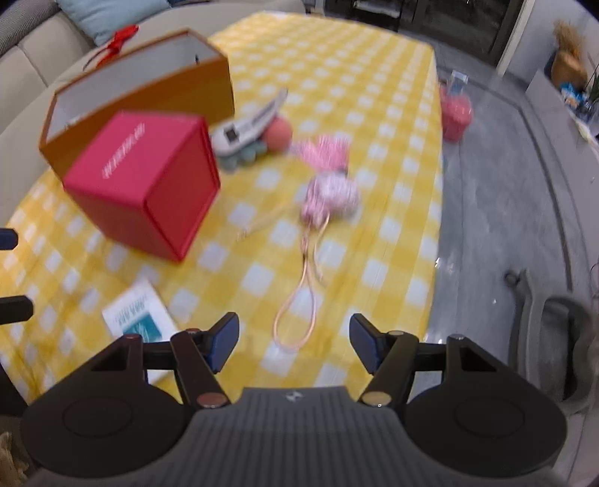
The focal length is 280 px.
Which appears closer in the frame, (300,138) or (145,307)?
(145,307)

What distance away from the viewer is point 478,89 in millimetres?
1348

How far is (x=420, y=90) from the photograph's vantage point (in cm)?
49.2

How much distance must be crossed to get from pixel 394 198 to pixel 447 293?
522mm

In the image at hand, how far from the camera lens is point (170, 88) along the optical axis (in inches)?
12.13

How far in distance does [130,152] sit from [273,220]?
0.177 metres

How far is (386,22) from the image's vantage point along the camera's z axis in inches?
65.31

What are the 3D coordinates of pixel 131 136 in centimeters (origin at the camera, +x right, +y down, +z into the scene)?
(-16.2, -11.7, 23.0)

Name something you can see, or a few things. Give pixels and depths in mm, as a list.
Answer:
- flat white packet [137,313]: 254 mm
- pink pouch [330,195]: 311 mm
- pink tassel [326,148]: 380 mm
- open orange box [150,97]: 300 mm
- closed red box [146,180]: 205 mm
- coral ball [279,131]: 344 mm

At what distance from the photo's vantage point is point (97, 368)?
0.208 feet

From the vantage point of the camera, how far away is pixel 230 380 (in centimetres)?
24.6

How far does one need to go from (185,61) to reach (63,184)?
0.408m

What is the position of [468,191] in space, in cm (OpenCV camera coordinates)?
(65.7, -23.2, 89.9)

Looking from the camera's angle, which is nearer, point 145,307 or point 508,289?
point 145,307

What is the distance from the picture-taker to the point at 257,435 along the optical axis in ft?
0.145

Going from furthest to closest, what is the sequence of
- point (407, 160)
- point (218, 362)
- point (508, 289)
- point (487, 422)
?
point (508, 289) > point (407, 160) > point (218, 362) > point (487, 422)

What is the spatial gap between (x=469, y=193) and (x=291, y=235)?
0.899m

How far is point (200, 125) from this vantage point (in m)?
0.244
